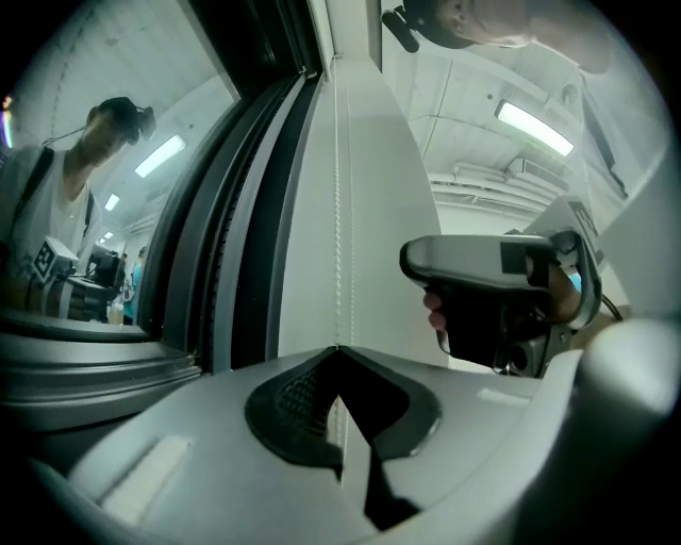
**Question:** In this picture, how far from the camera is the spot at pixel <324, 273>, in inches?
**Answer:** 8.5 inches

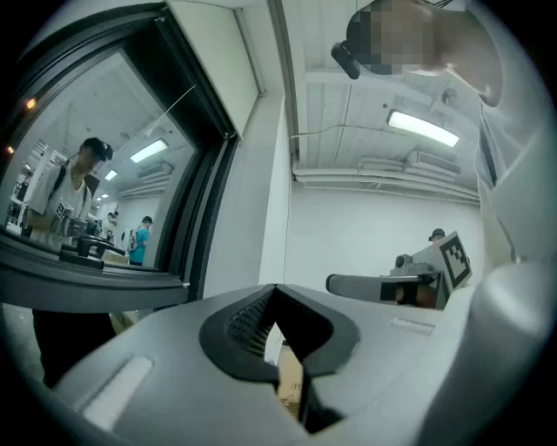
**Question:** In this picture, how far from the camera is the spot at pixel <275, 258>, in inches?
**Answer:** 28.2 inches

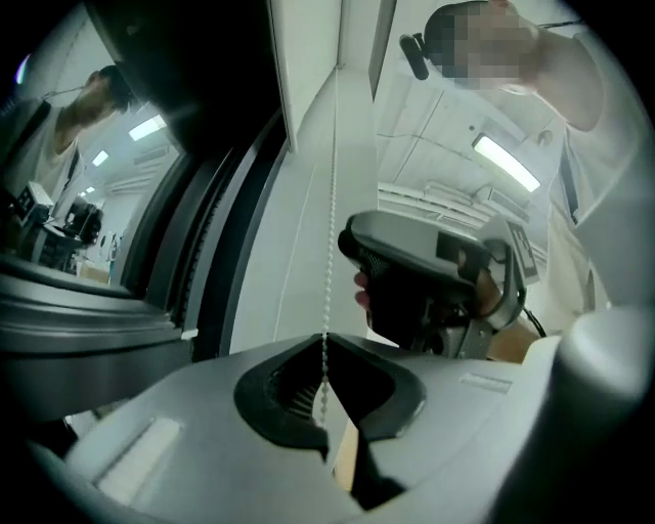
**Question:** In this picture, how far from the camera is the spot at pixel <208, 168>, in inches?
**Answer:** 8.4 inches

